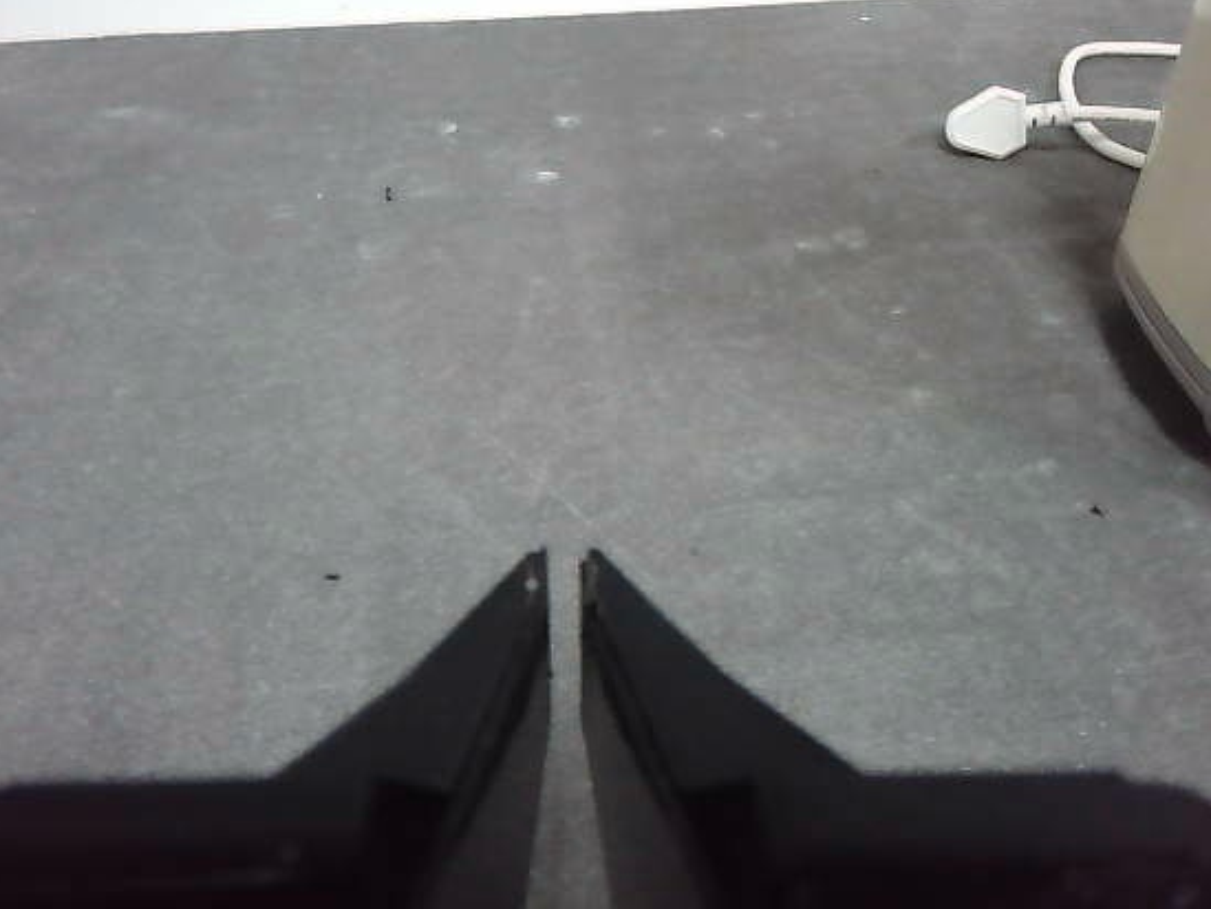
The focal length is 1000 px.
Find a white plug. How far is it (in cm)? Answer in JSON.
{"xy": [995, 118], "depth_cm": 48.9}
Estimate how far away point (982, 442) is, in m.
0.32
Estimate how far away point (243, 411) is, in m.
0.34
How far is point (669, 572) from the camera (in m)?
0.28
